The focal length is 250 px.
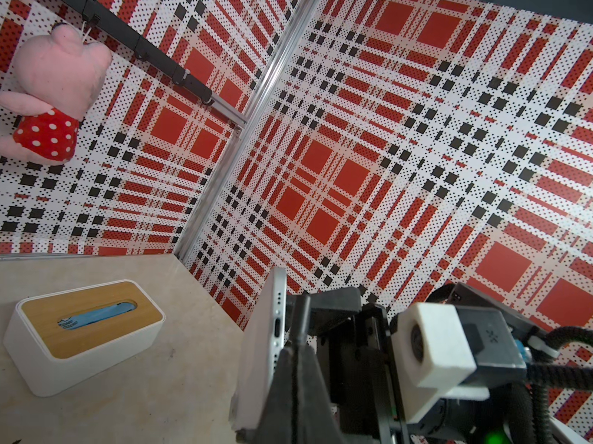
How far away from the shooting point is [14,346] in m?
0.346

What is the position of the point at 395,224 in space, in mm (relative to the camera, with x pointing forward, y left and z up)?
(592, -233, -6)

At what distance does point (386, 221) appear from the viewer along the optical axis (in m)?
0.601

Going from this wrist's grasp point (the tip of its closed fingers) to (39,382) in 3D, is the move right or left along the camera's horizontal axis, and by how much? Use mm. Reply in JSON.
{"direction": "left", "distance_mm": 336}

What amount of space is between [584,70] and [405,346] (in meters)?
0.680

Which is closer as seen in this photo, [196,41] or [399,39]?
[196,41]

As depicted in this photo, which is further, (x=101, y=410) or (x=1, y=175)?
(x=1, y=175)

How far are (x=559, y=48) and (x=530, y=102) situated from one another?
0.107 m

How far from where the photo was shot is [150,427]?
0.372 meters

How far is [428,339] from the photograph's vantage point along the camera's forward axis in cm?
11.9

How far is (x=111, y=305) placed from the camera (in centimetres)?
43.8

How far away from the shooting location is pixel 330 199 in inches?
26.06

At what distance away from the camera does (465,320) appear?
12.6 cm

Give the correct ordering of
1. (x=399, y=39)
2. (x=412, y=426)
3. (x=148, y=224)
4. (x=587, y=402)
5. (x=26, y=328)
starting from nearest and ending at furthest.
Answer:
1. (x=412, y=426)
2. (x=26, y=328)
3. (x=587, y=402)
4. (x=399, y=39)
5. (x=148, y=224)

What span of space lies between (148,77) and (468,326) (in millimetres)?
654

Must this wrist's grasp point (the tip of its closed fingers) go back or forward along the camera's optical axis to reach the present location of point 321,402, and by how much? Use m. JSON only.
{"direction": "back", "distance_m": 0.028}

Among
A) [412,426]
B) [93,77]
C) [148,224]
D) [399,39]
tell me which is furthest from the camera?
[148,224]

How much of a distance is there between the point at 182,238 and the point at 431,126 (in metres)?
0.785

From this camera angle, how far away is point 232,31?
605 millimetres

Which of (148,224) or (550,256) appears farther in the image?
(148,224)

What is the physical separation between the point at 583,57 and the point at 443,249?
16.76 inches

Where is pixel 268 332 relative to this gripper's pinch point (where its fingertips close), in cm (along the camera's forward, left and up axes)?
(2.5, 1.3, 0.0)

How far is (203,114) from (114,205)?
0.313 metres

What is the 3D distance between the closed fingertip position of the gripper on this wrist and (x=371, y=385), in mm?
99

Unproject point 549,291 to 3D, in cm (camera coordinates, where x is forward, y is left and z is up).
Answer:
(47.2, -47.5, -12.2)

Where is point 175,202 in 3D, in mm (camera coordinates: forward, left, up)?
(751, 364, 55)

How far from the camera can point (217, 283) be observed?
804mm
